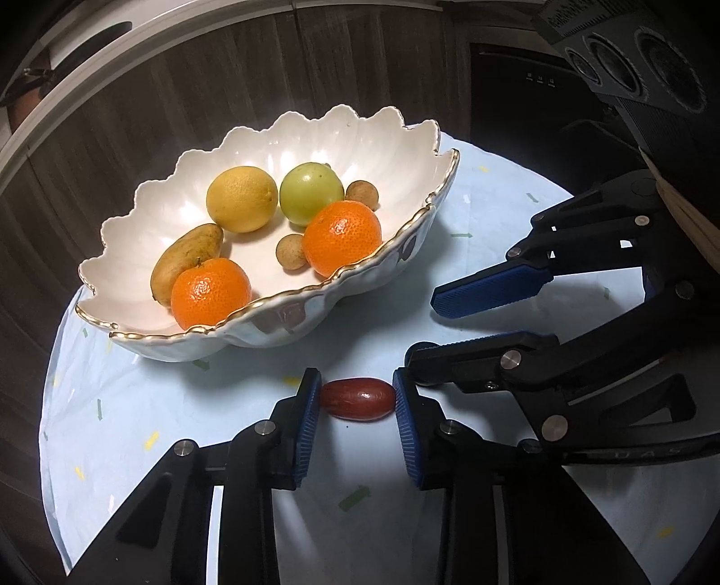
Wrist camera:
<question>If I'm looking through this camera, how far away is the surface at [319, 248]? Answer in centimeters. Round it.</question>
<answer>14 centimeters</answer>
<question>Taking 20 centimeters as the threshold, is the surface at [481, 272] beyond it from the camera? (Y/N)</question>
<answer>N</answer>
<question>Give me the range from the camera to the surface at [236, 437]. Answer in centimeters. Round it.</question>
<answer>7 centimeters</answer>
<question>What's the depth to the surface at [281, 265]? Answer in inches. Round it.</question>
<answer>7 inches</answer>
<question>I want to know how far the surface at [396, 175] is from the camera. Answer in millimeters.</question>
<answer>202 millimeters</answer>
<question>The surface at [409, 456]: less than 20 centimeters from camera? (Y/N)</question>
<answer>Y</answer>
